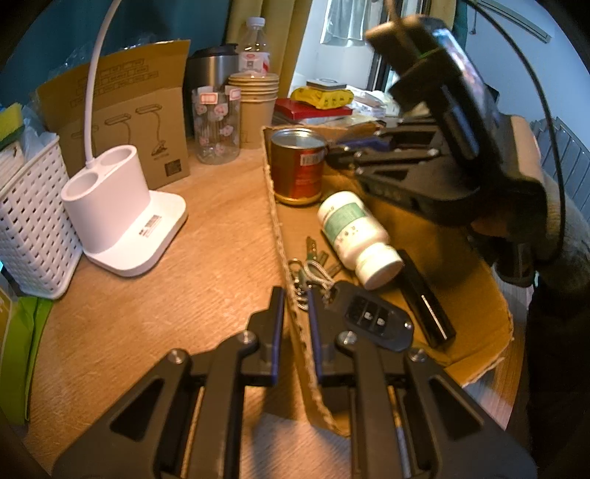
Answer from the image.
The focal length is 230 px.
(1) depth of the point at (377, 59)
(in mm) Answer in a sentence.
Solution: The z-distance from the camera to the point at (377, 59) is 819 mm.
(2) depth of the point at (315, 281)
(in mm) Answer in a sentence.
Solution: The z-distance from the camera to the point at (315, 281) is 158 mm.
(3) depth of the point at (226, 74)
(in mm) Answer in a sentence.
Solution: The z-distance from the camera to the point at (226, 74) is 266 mm.
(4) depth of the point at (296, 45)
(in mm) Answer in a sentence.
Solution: The z-distance from the camera to the point at (296, 45) is 351 mm.
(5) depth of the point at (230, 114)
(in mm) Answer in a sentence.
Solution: The z-distance from the camera to the point at (230, 114) is 245 mm.
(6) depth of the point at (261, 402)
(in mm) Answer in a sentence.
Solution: The z-distance from the camera to the point at (261, 402) is 108 mm.
